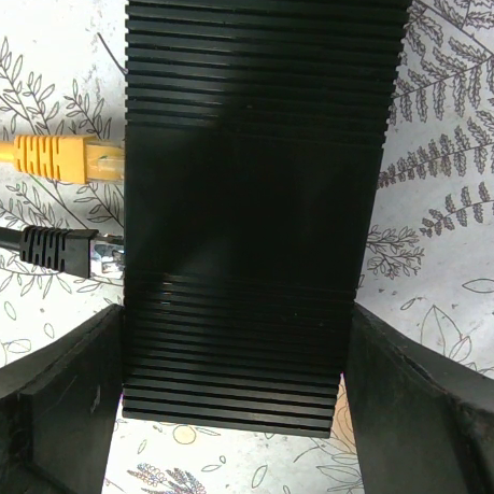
Where in the image can you see a black plug?
=> (60,250)
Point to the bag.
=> not visible
At which pixel can you see the yellow plug, and how far away, in cm?
=> (66,157), 13 centimeters
